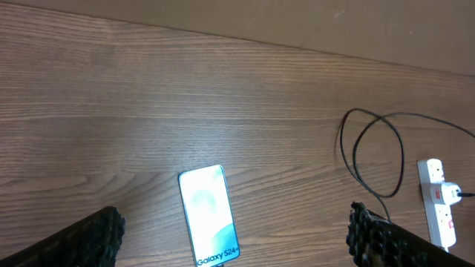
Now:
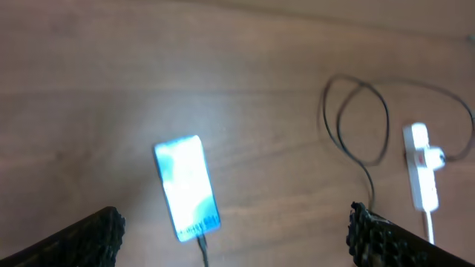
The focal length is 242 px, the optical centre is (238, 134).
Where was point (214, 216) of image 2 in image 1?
[233, 245]
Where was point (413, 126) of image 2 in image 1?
[428, 160]
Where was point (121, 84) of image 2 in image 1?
[151, 112]
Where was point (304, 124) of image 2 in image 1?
[321, 154]
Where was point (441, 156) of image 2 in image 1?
[457, 190]
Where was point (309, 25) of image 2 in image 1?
[326, 60]
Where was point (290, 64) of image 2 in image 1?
[308, 97]
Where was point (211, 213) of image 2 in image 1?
[230, 242]
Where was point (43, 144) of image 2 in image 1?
[76, 168]
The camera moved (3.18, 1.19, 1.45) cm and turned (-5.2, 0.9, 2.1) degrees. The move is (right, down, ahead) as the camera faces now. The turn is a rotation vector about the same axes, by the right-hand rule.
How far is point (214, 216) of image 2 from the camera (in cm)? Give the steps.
In image 1: (233, 245)
Lens distortion: small
Without the rotation = (233, 245) rotated by (5.2, -0.9, -2.1) degrees = (233, 220)
Parallax in x = 233 − 214 = 19 px
Pixels from centre = 233 − 238 = -5 px
Depth = (focal length × move right − pixels from centre × move ahead) ÷ parallax = (242 × 3.18 − (-5) × 1.45) ÷ 19 = (769.56 − (-7.25)) ÷ 19 = 776.81 ÷ 19 = 40.9 cm
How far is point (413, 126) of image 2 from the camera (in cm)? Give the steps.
In image 1: (428, 160)
Lens distortion: small
Without the rotation = (428, 160) rotated by (5.2, -0.9, -2.1) degrees = (422, 131)
Parallax in x = 422 − 413 = 9 px, too small to triangulate
Depth ≈ 59.0 cm
